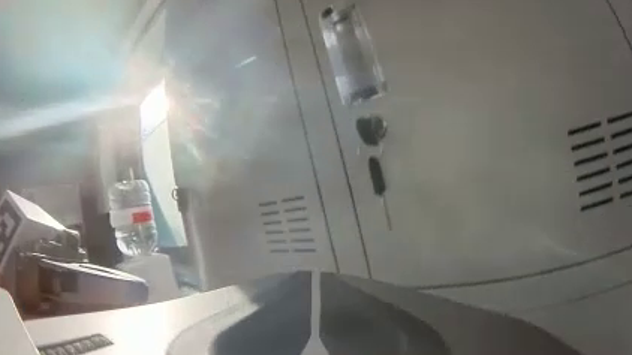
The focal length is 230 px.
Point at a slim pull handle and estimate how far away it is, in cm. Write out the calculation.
Location: (354, 56)
Opposite edges: (329, 60), (374, 46)
Span in the image = √((374 − 329)² + (60 − 46)²) = 47 px
Physical span ≈ 4.2 cm
Distance from the camera = focal length × physical span ÷ span in the image = 230 × 4.2 ÷ 47 = 20.6 cm
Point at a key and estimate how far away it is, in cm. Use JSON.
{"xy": [373, 162], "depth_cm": 18.4}
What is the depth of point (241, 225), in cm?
27.4
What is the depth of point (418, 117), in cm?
16.4
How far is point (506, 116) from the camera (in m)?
0.131
